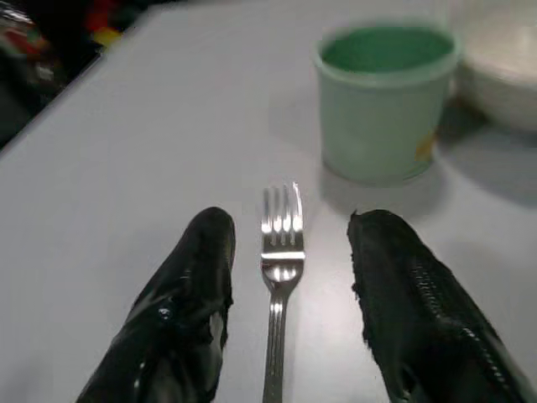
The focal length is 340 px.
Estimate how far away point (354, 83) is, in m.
0.185
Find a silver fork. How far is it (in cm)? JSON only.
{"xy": [282, 255], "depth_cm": 20.8}
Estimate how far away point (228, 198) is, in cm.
25.1
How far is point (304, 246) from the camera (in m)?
0.211
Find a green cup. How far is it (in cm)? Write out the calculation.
Pixel: (388, 125)
Endpoints: (320, 103), (443, 103)
Apparent size = 443 - 320 = 123 px
Physical size: about 7.3 cm
Depth = focal length * physical size / apparent size = 340 * 7.3 / 123 = 20.2 cm
